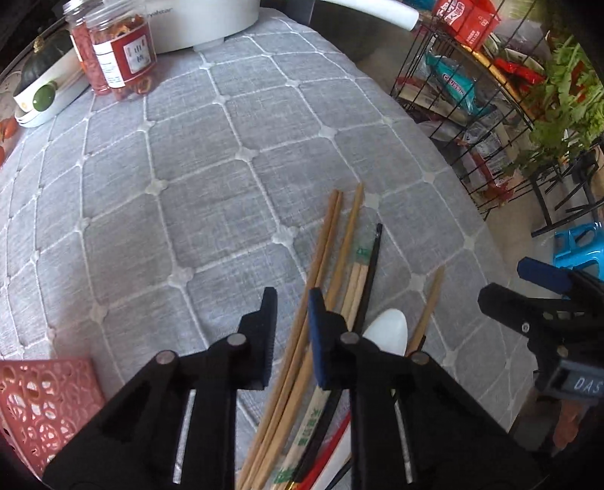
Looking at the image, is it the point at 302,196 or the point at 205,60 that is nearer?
the point at 302,196

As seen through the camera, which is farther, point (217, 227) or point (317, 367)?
point (217, 227)

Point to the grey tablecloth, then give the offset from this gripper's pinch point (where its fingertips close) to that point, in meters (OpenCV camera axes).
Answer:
[211, 158], offset (-0.060, -0.094, 0.030)

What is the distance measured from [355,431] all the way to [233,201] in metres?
0.14

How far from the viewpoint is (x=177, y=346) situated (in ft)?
0.39

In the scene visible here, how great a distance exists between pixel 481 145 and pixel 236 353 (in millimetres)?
389

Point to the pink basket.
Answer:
(42,400)

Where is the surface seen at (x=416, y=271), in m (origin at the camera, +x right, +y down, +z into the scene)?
(0.093, 0.025, 0.154)

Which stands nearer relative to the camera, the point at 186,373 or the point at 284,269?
the point at 186,373

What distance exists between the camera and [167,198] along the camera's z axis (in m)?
0.15

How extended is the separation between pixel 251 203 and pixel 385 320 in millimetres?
116

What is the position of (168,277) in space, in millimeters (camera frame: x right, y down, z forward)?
(-78, 26, 131)

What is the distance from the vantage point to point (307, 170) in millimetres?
169

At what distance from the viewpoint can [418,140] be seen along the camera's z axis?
7.84 inches

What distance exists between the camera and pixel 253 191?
15.8 centimetres

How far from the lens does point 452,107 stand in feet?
0.81

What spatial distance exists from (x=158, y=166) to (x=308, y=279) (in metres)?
0.14

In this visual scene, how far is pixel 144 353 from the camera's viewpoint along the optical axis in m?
0.11

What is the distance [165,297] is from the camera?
12.7 centimetres
